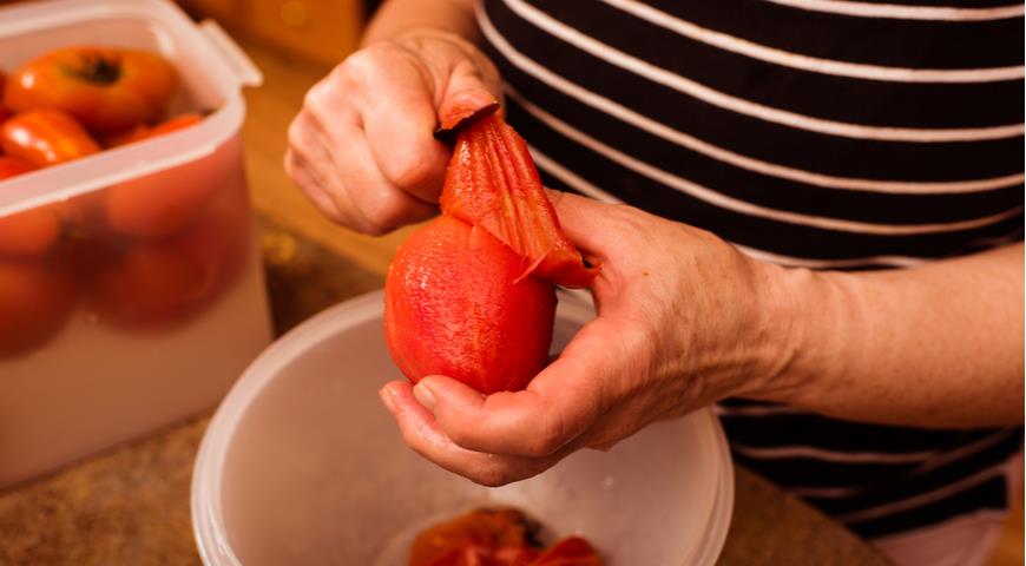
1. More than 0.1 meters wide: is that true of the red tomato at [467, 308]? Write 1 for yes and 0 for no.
0
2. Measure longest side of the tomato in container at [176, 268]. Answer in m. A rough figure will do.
Roughly 0.08 meters
